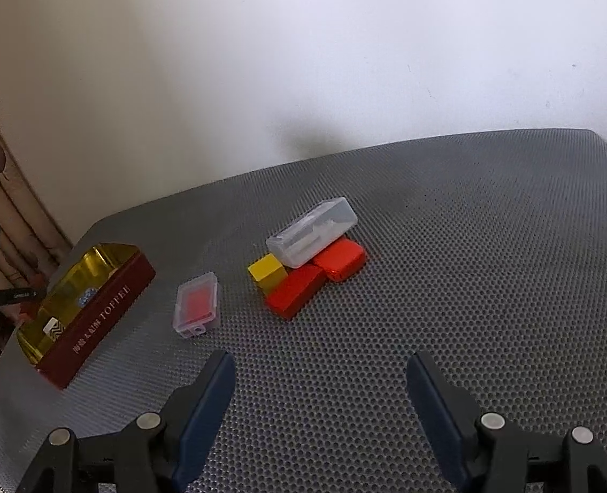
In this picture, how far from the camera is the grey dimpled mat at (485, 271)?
28.1 centimeters.
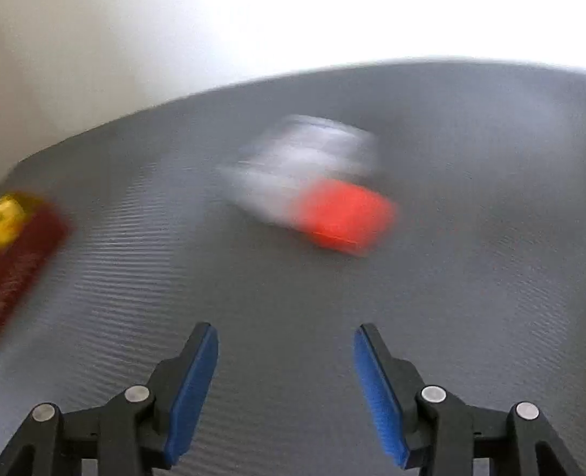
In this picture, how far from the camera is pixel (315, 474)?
13.5 centimeters.
